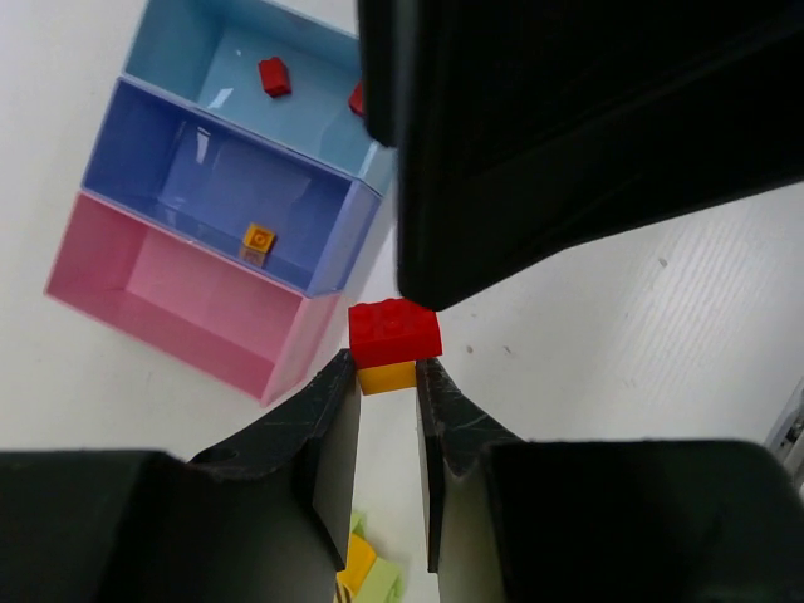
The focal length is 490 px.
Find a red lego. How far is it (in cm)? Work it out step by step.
Position in the image: (392, 332)
Edges: (349, 338), (437, 323)
Apparent size = √((437 - 349)² + (338 - 323)²) = 89 px
Physical size ≈ 2.3 cm
Distance = focal length × physical size / apparent size = 490 × 2.3 / 89 = 12.7 cm
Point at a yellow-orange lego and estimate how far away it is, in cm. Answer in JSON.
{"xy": [386, 377], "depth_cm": 13.5}
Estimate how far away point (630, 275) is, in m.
0.33
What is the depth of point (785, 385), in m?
0.33
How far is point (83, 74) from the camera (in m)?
0.38
